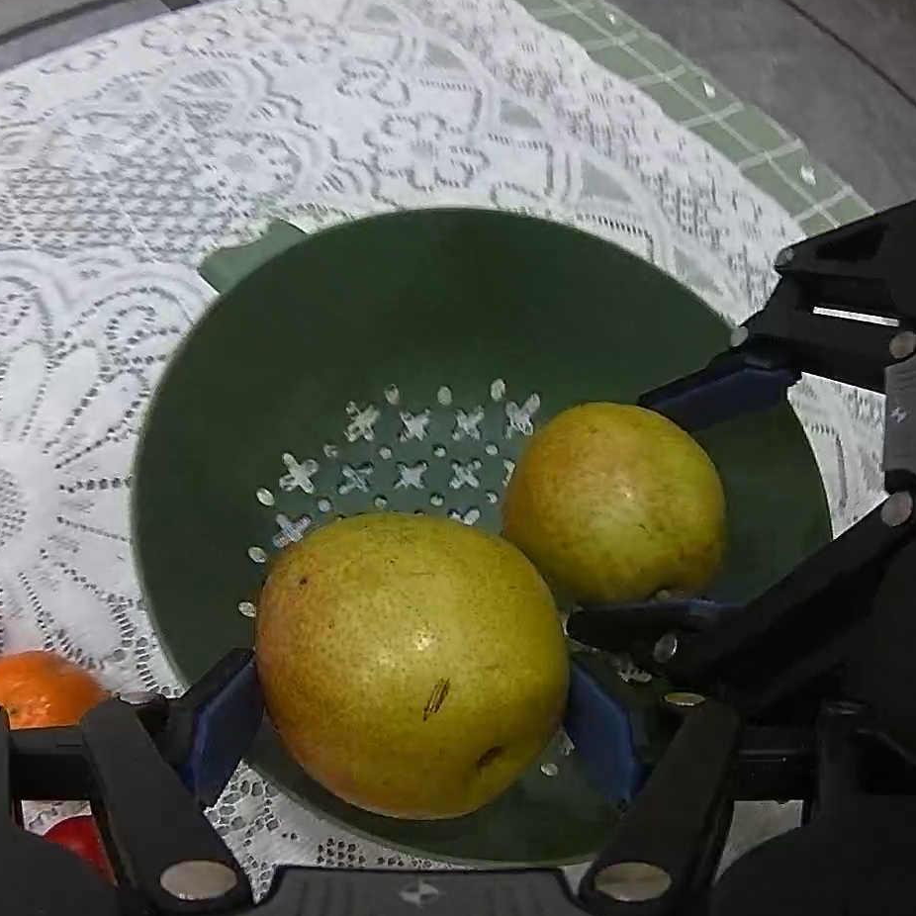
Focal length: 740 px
If a waterline drawn on the image rose steadily from its bottom edge, which of the green colander or the orange at (x=38, y=688) would it reach first? -> the orange
If a vertical crop line were drawn between the orange at (x=38, y=688) and the pear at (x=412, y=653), which side, left or right, should you keep to retain the pear? -> right
If this photo were converted to a disparity image with closer points shown lighter, which would be lighter, the pear or the green colander? -> the pear
To crop the green colander out of the photo while keeping the orange at (x=38, y=688), which edge should you trim from: top or bottom? -> top
In a left-right mirrored copy of the photo, which side of the pear is the orange at (x=38, y=688) on, left or right? -> right
